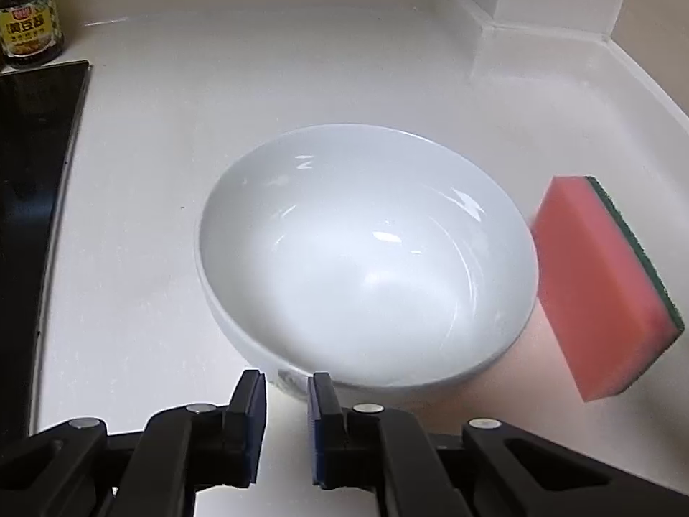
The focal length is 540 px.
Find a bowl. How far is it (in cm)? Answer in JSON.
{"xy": [364, 262], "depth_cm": 30.2}
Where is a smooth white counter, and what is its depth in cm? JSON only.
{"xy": [289, 56], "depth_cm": 46.4}
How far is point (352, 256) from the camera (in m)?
0.303
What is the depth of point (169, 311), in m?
0.288
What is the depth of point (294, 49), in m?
0.471
